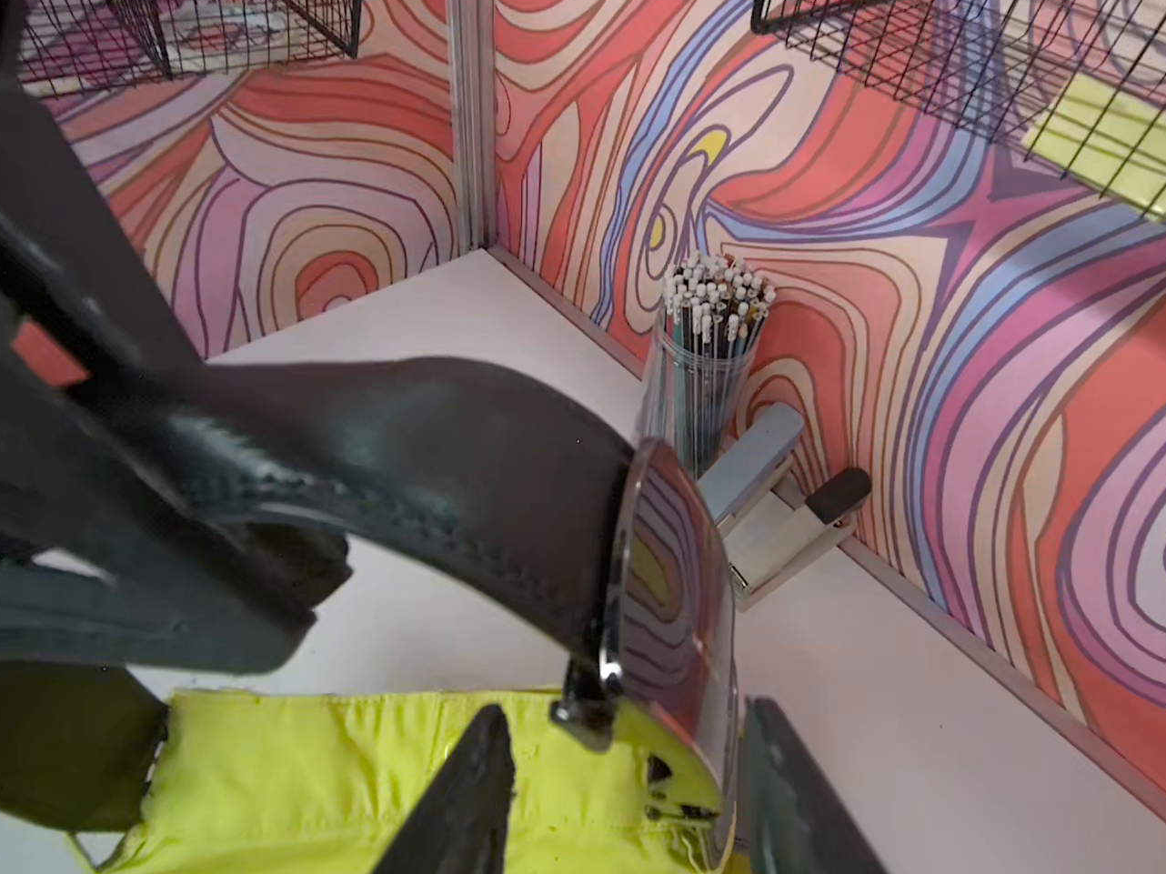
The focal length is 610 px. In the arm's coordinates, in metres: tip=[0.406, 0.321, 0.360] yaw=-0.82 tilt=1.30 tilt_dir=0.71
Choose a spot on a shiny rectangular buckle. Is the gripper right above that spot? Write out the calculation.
Shiny rectangular buckle: pixel (678, 587)
Spot straight below the gripper: (638, 733)
Error right in the image ≈ 0.005 m
Error up in the image ≈ 0.017 m
Image right, in the arm's axes = (cos(yaw), sin(yaw)) = (cos(-0.82), sin(-0.82)) = (0.682, -0.731)
Image up, in the arm's axes = (-sin(yaw), cos(yaw)) = (0.731, 0.682)
Move = error right × image right + error up × image up = 0.005 × (0.682, -0.731) + 0.017 × (0.731, 0.682) = (0.016, 0.008) m
Goal = tip + move = (0.406, 0.321) + (0.016, 0.008) = (0.422, 0.329) m
Length of the move = √(0.016² + 0.008²) = 0.018 m
Lined up (within 0.02 m)? 0.018 < 0.02, so yes
